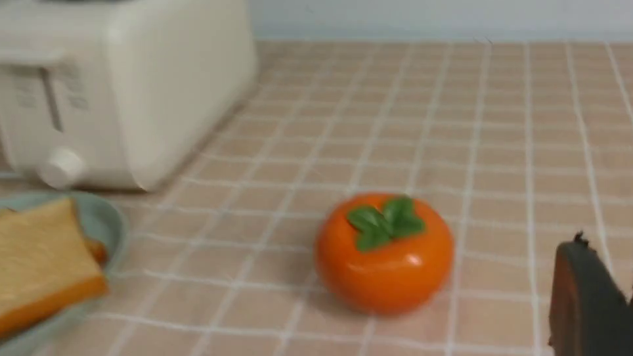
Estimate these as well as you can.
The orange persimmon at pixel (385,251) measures 8 centimeters across.
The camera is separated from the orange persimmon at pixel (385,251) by 34 centimeters.
